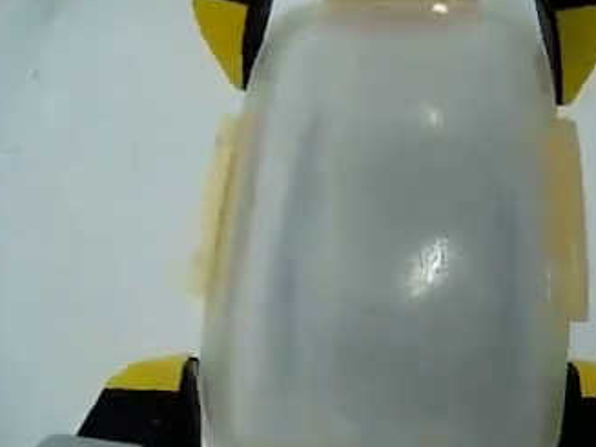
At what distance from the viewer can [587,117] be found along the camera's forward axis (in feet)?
0.51

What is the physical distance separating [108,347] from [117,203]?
0.300 ft

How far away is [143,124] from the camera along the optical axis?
0.25 metres

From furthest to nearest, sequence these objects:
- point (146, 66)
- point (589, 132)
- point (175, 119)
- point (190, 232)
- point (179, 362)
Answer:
point (146, 66)
point (175, 119)
point (190, 232)
point (589, 132)
point (179, 362)

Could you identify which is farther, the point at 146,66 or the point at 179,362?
the point at 146,66

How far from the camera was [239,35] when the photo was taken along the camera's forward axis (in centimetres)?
11.6

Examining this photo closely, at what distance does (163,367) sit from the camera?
0.10m

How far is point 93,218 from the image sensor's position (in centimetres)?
24.2

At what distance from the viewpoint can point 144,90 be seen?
257 millimetres

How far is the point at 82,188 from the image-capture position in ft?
0.83

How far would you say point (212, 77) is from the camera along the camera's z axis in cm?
23.8

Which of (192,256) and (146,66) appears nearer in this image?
(192,256)

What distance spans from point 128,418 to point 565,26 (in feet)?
0.49

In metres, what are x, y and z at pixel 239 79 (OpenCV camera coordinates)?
(-0.023, -0.051, 0.134)

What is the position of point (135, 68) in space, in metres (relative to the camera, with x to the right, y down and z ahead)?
(-0.134, -0.115, 0.269)

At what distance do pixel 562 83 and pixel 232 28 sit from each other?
11.0 cm

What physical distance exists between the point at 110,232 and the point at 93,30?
0.23 meters

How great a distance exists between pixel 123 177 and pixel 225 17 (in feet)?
0.54

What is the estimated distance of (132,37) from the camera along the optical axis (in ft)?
0.94

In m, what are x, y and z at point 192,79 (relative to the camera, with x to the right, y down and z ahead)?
(-0.075, -0.094, 0.243)

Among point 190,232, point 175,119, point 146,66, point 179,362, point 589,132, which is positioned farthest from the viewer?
point 146,66

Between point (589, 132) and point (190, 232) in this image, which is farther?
point (190, 232)

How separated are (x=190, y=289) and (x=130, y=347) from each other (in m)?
0.06
